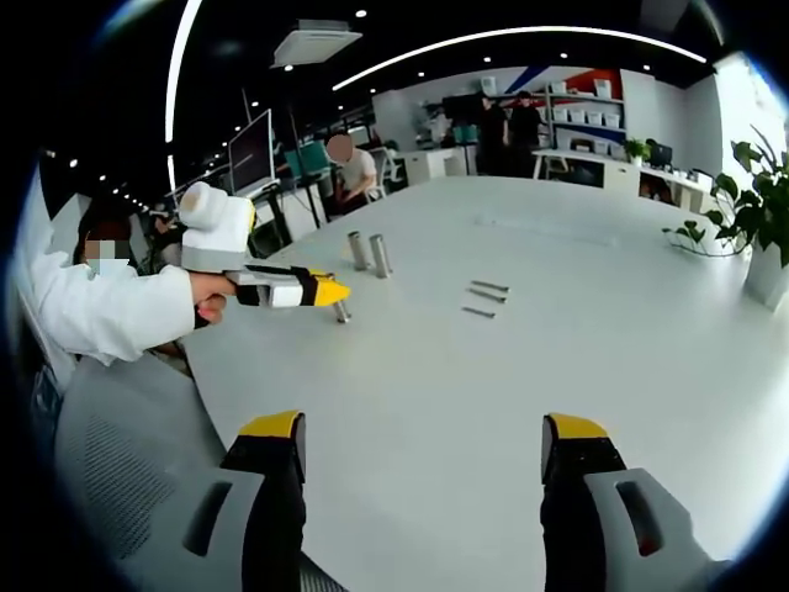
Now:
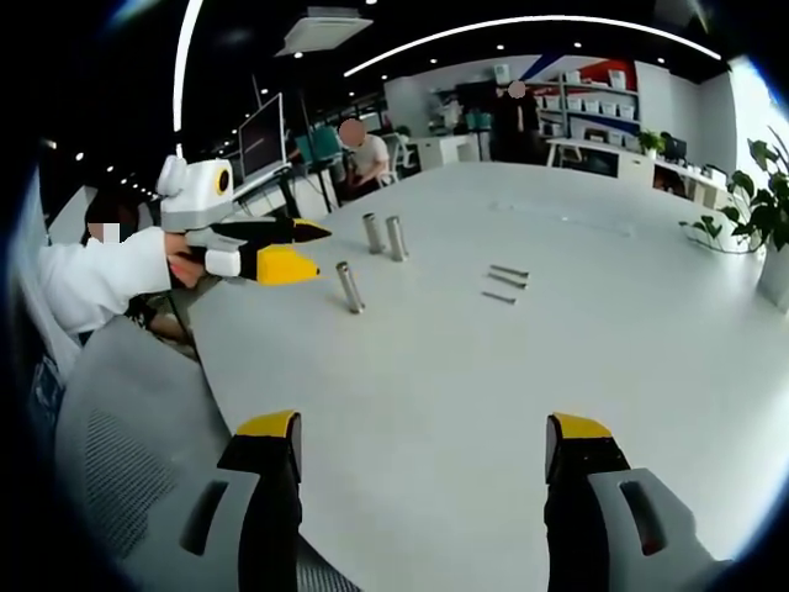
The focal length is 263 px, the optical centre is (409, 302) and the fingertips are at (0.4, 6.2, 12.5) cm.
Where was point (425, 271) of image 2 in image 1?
[410, 287]
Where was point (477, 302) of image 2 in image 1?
[459, 317]
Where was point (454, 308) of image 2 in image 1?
[436, 323]
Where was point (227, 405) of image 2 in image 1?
[218, 417]
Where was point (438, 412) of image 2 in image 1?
[424, 422]
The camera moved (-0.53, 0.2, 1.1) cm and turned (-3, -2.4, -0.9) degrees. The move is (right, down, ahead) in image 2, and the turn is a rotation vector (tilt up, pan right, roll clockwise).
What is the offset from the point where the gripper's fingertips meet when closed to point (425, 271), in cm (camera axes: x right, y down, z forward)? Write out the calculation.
Match in image 1: (410, 287)
Lens distortion: small
Without the rotation = (410, 287) rotated by (3, 2.4, 0.9) degrees = (421, 273)
Parallax in x = 421 − 425 = -4 px, too small to triangulate
Depth by eye ≈ 34.5 cm
Right of the camera = (x − centre x) × depth ÷ focal length = (425 − 409) × 34.5 ÷ 263 = 2.1 cm
Down from the camera = (y − centre y) × depth ÷ focal length = (271 − 302) × 34.5 ÷ 263 = -4.1 cm
Offset = (right, down, depth) − fingertips = (2.1, -4.1, 34.5) − (0.4, 6.2, 12.5) = (1.7, -10.3, 22.0) cm
Is that point where the fingertips would close? no
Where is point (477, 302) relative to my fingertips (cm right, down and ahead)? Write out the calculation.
Match in image 1: (459, 317)
Lens distortion: small
Without the rotation = (459, 317) rotated by (3, 2.4, 0.9) degrees = (470, 304)
Parallax in x = 470 − 477 = -7 px, too small to triangulate
Depth by eye ≈ 27.8 cm
Right of the camera = (x − centre x) × depth ÷ focal length = (477 − 409) × 27.8 ÷ 263 = 7.2 cm
Down from the camera = (y − centre y) × depth ÷ focal length = (302 − 302) × 27.8 ÷ 263 = 0.0 cm
Offset = (right, down, depth) − fingertips = (7.2, 0.0, 27.8) − (0.4, 6.2, 12.5) = (6.8, -6.2, 15.3) cm
Is that point where the fingertips would close? no
